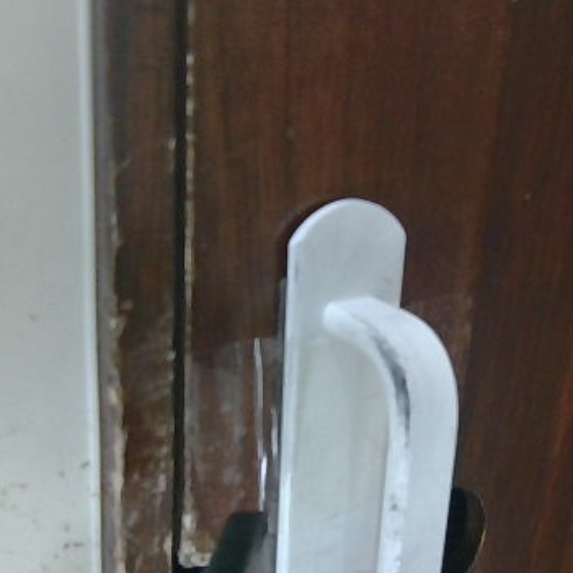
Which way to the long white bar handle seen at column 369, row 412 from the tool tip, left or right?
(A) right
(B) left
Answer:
B
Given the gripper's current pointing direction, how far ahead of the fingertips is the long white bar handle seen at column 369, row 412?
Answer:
1.8cm.
